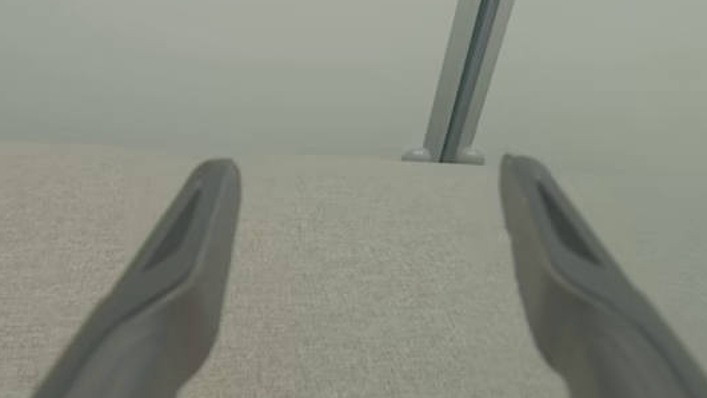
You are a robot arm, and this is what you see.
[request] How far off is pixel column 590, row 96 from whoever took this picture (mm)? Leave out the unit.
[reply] 838
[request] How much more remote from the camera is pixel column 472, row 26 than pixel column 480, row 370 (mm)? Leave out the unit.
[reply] 440
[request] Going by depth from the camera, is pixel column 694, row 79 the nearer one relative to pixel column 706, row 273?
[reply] no
